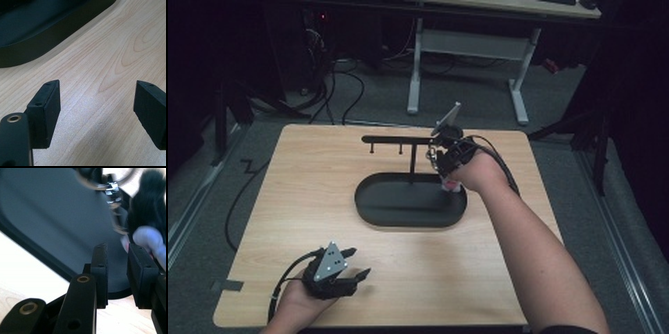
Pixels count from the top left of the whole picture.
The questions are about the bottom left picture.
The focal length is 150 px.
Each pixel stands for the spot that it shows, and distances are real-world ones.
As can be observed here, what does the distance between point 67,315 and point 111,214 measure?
21.2cm

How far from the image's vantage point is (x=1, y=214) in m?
0.260

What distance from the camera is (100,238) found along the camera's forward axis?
0.244m

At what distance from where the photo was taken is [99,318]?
250 millimetres

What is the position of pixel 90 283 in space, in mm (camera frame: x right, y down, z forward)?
(4, 15, 68)

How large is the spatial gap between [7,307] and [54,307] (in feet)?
0.773

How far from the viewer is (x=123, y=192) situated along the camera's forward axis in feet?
0.788

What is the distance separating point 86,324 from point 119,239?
20.7 cm

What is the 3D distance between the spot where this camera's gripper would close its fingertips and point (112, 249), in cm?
13.6

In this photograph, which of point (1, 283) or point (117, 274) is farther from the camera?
point (1, 283)

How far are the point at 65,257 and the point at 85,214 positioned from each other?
77mm

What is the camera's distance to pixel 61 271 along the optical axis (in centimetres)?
25.3

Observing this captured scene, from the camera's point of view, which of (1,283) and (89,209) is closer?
(89,209)

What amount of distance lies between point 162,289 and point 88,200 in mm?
209

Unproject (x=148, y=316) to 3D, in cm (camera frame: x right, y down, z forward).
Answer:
(11.1, 11.2, 24.1)

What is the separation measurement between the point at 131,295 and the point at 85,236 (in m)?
0.125

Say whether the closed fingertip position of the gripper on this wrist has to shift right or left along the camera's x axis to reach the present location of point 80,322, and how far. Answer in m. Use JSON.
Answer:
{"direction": "left", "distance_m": 0.026}

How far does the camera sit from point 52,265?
254mm

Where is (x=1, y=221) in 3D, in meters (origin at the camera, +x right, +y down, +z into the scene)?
(-0.128, -0.047, 0.260)

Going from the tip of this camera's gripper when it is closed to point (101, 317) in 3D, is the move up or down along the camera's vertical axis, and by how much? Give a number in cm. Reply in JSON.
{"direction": "down", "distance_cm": 10.4}

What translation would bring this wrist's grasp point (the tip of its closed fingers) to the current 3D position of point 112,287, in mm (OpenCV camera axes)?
(24, 54, 137)

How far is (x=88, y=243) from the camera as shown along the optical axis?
24.7 cm

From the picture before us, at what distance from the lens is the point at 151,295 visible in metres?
0.072

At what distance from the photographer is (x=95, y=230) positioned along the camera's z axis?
9.62 inches
